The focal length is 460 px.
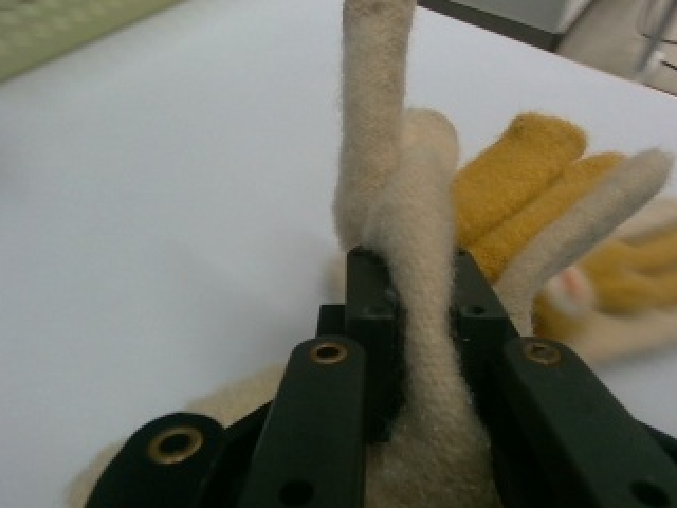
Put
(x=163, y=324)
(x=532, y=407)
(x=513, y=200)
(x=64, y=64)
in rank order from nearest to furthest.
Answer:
1. (x=532, y=407)
2. (x=513, y=200)
3. (x=163, y=324)
4. (x=64, y=64)

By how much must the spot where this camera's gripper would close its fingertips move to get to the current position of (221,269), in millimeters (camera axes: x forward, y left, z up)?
(123, 74, 1)

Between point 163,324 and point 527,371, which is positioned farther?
point 163,324

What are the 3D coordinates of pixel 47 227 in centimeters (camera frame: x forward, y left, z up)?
(25.6, 15.7, 1.4)

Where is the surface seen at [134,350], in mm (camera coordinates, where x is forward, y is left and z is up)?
(211, 91, -43)

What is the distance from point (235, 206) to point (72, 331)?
0.101m

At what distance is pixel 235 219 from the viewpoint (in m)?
0.257

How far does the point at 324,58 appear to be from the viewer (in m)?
0.356

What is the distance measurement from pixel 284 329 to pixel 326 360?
14.1 centimetres

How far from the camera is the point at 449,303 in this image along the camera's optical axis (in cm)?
8.8

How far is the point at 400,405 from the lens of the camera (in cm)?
8.5

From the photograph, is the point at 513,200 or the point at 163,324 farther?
the point at 163,324

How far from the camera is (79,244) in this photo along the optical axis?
249 mm

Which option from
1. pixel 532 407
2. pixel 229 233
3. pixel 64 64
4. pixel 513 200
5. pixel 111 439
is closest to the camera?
pixel 532 407

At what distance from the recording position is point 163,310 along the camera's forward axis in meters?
0.222

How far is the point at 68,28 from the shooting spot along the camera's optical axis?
1.135ft

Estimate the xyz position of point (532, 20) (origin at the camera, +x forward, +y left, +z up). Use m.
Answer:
(1.386, -0.602, 0.726)

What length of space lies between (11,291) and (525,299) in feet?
0.780

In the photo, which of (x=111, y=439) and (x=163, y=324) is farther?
(x=163, y=324)

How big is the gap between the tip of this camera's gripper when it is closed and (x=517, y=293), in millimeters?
34

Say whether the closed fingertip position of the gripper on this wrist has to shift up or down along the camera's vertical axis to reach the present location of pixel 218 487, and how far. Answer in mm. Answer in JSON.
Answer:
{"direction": "down", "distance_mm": 20}

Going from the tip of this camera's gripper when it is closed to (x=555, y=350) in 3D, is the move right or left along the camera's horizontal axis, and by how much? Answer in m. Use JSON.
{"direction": "right", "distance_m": 0.020}

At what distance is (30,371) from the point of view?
20.8 cm

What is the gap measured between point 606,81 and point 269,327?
0.313 metres

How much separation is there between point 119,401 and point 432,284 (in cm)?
16.5

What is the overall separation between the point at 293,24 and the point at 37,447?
344mm

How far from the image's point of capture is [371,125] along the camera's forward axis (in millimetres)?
106
